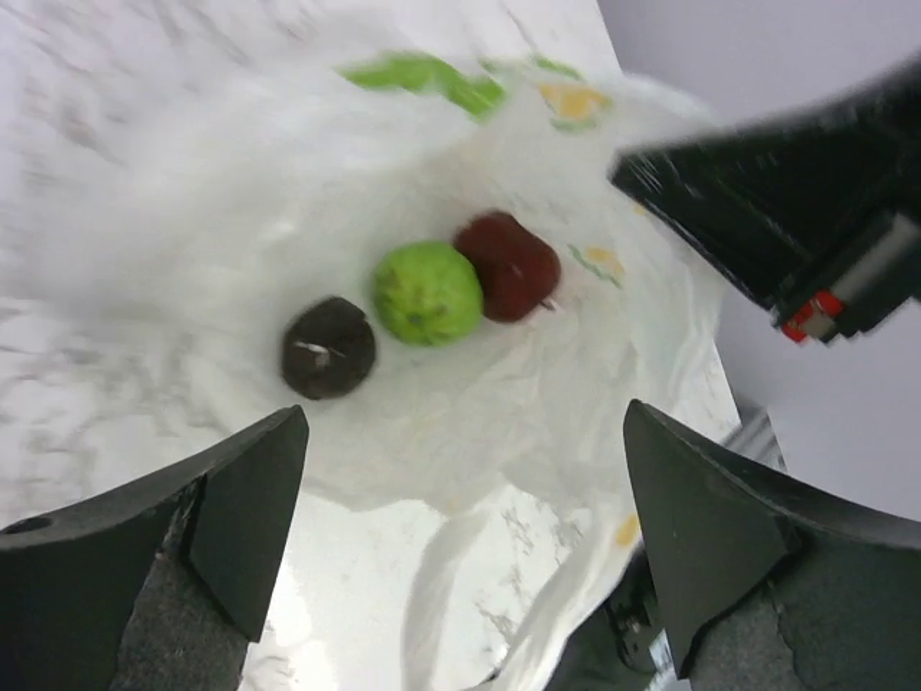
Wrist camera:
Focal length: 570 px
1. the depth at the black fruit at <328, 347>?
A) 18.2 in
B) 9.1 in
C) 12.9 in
C) 12.9 in
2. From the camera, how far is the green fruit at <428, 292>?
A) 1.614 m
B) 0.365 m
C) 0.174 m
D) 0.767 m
B) 0.365 m
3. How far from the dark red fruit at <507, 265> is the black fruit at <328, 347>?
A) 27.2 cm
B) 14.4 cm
B) 14.4 cm
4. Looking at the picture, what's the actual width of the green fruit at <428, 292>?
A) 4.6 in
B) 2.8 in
B) 2.8 in
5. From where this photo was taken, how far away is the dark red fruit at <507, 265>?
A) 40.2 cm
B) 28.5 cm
A) 40.2 cm
